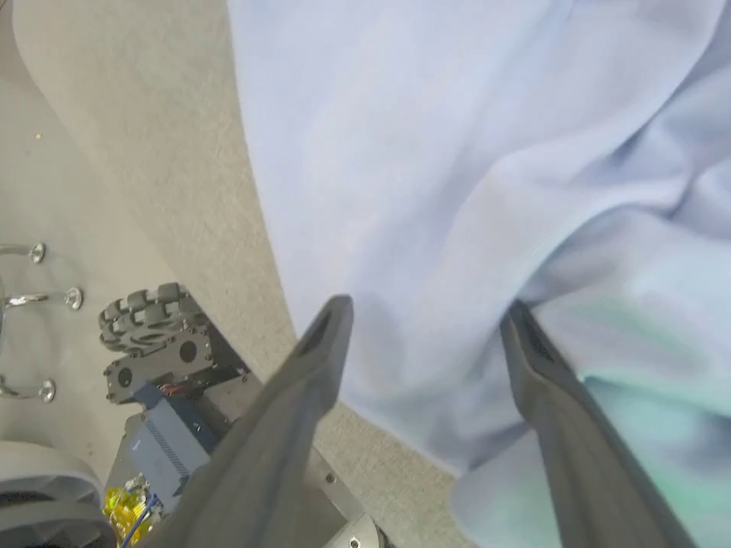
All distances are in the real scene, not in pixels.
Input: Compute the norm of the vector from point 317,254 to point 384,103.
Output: approximately 2.3 inches
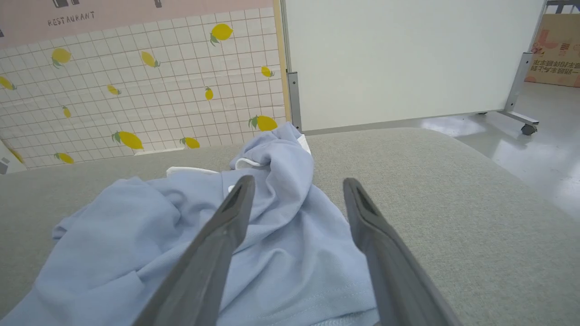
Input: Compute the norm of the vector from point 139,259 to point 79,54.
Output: approximately 38.4 inches
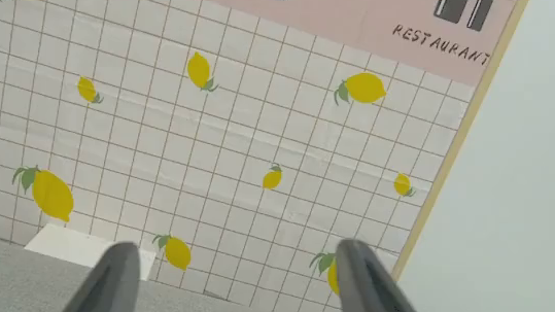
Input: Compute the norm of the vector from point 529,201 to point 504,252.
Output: approximately 5.2 inches
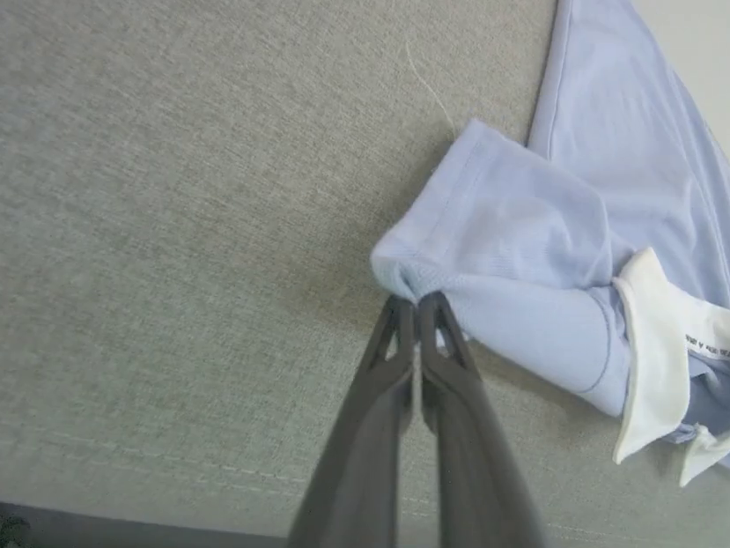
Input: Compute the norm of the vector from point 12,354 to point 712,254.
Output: approximately 17.2 inches
